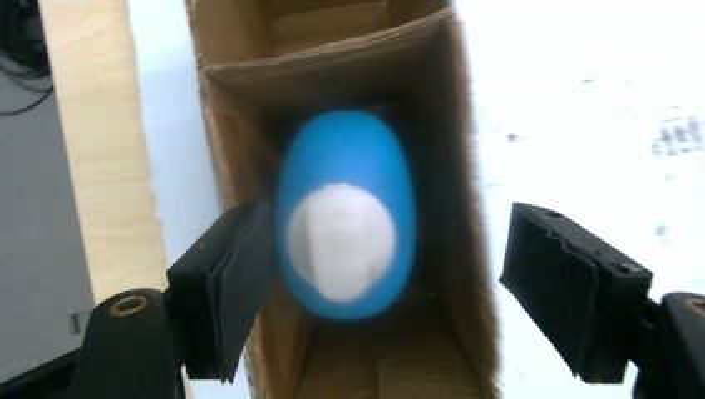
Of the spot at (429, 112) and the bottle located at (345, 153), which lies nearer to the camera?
bottle located at (345, 153)
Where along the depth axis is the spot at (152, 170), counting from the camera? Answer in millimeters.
319
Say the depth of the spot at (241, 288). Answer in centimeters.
7.9
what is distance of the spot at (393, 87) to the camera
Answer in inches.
8.4
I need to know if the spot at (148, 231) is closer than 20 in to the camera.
yes
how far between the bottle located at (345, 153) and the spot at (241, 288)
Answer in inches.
2.8
